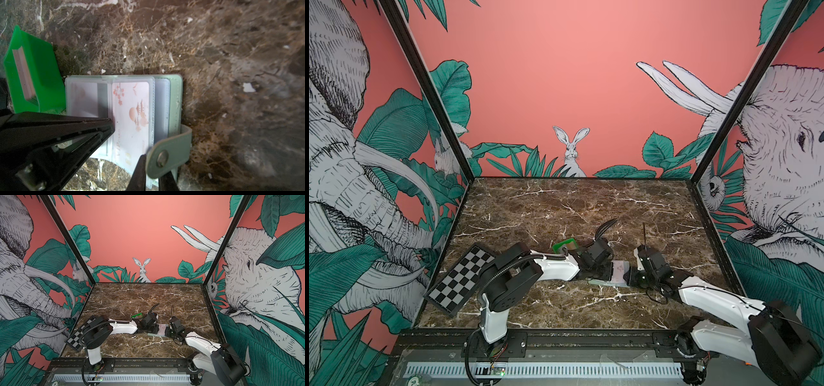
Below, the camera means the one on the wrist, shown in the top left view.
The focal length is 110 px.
Input: how far in front of the tool tip is the open sage-green card holder at (x=175, y=92), along the approach
(Unit: inches)
Output: About 0.9 inches
Input: Tell me the sideways offset of the open sage-green card holder at (x=175, y=92) relative to the end effector. (Unit: inches)
Output: Right: 0.9 inches
Input: For alignment with the open sage-green card holder at (x=175, y=92), how much vertical motion in the tool frame does the gripper need, in inches?
Output: Up: 2.0 inches
